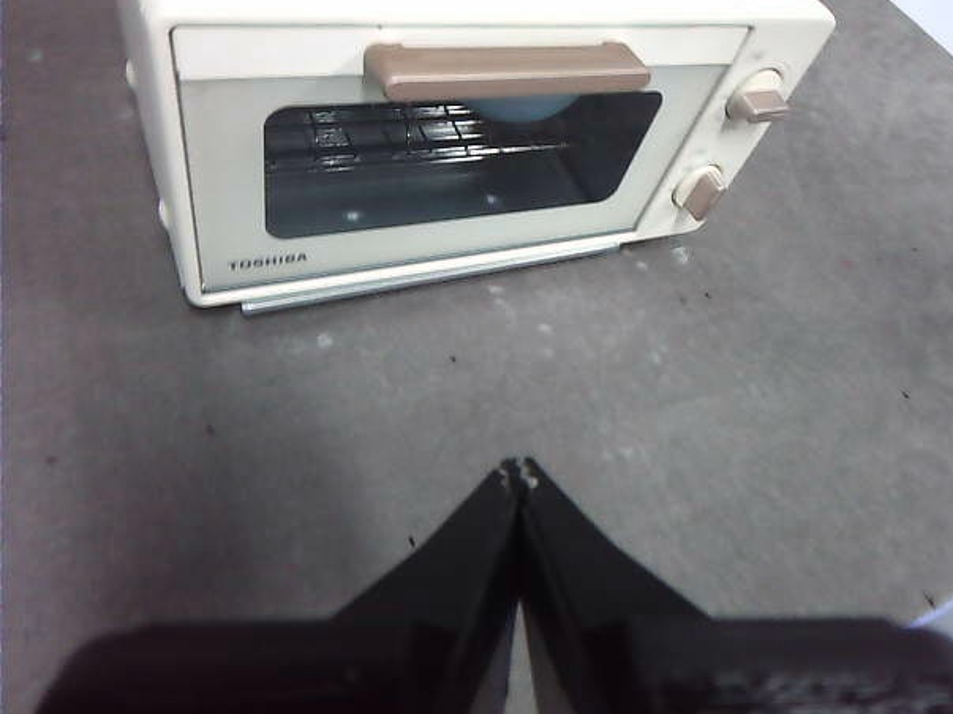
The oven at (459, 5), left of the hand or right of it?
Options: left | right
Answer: left
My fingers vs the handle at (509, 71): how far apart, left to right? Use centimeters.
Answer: Left by 0.5 centimeters
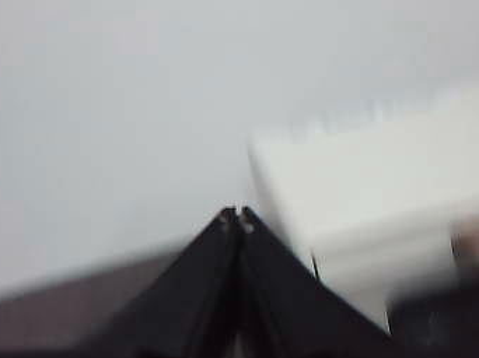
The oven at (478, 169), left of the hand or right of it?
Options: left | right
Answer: right
